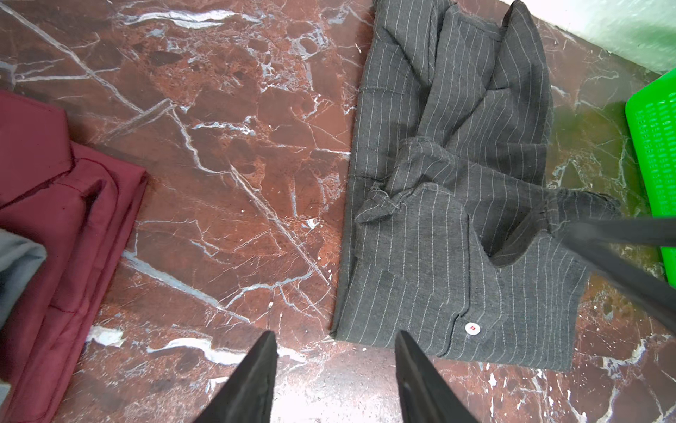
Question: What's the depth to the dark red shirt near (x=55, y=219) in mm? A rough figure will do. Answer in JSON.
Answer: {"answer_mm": 163}

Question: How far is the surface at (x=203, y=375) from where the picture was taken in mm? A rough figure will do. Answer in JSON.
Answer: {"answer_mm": 194}

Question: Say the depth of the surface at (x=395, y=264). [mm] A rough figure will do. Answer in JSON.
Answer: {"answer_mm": 200}

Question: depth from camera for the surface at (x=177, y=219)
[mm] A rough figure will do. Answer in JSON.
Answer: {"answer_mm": 208}

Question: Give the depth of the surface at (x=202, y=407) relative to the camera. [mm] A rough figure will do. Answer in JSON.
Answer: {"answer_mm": 191}

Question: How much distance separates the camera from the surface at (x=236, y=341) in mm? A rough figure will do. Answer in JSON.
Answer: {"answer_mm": 204}

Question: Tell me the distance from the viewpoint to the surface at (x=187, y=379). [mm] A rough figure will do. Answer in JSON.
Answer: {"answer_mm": 191}

